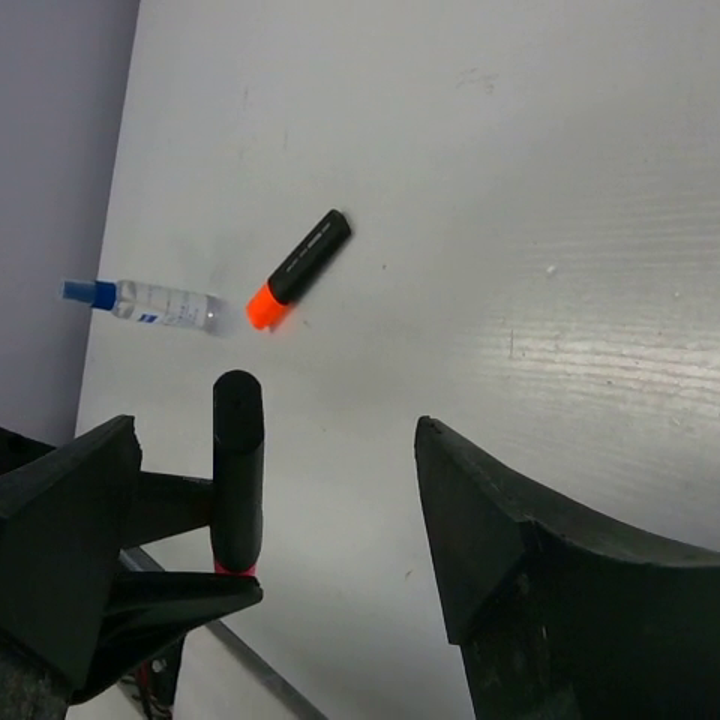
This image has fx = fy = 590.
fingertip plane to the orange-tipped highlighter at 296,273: 9 inches.
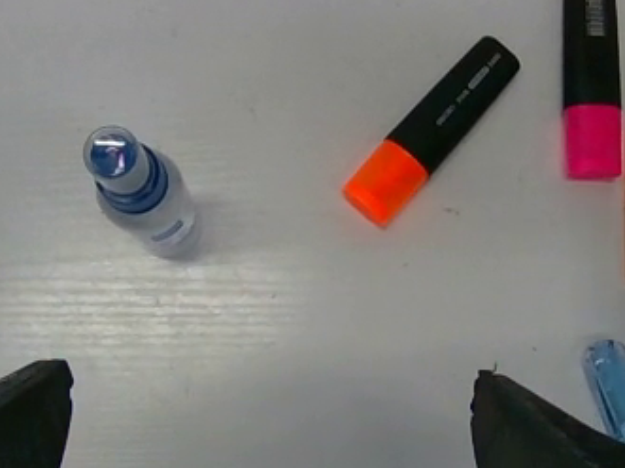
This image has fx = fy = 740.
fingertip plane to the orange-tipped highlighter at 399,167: 7 inches.
